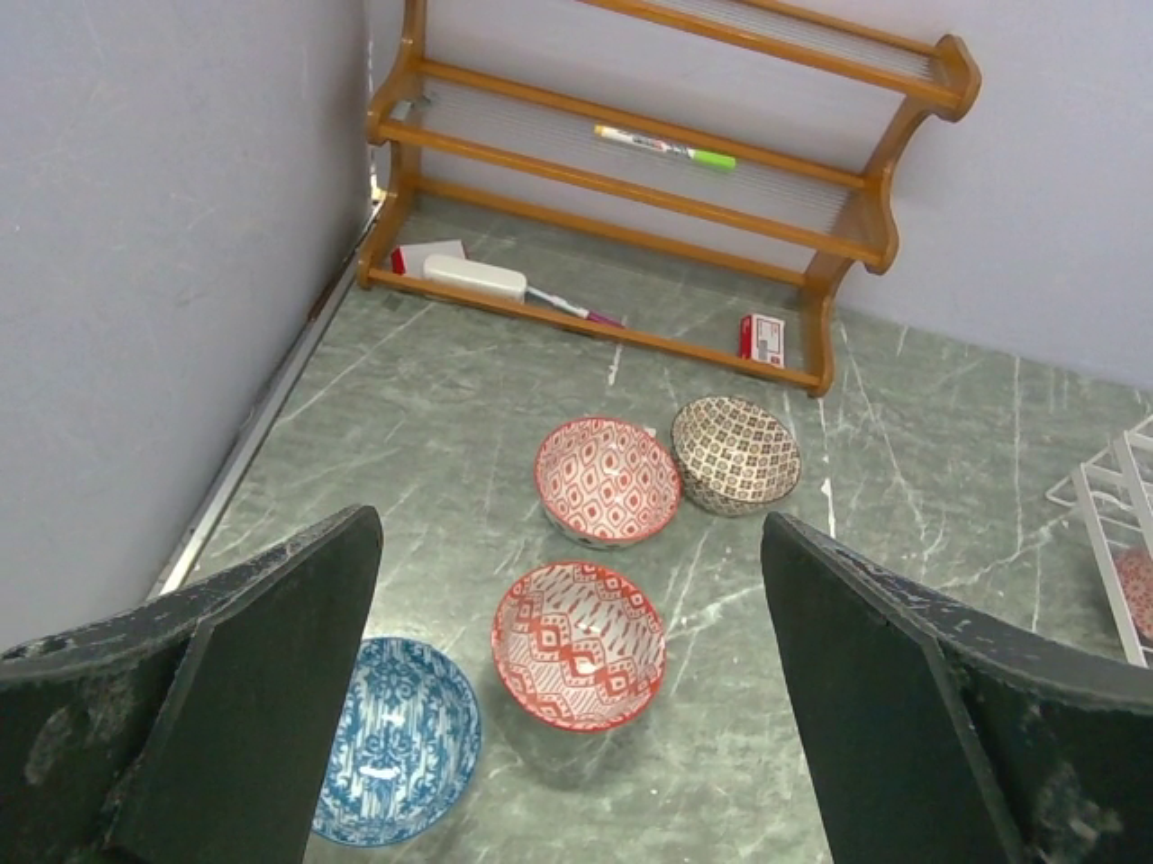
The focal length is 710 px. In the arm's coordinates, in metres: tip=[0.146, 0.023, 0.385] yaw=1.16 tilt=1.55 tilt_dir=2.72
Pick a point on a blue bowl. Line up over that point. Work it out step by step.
Blue bowl: pixel (388, 738)
Where the gripper would land: (454, 834)
Gap right in the picture ≈ -0.049 m
Gap up in the picture ≈ 0.052 m
Picture right, in the arm's axes = (cos(yaw), sin(yaw)) = (cos(1.16), sin(1.16)) = (0.399, 0.917)
Picture up, in the arm's axes = (-sin(yaw), cos(yaw)) = (-0.917, 0.399)
Move = gap right × picture right + gap up × picture up = -0.049 × (0.399, 0.917) + 0.052 × (-0.917, 0.399) = (-0.067, -0.024) m
Goal = tip + move = (0.146, 0.023) + (-0.067, -0.024) = (0.079, -0.001) m
Length of the move = √((-0.067)² + (-0.024)²) = 0.071 m
Lined up to begin with (within 0.02 m)? 0.071 ≥ 0.02, so no
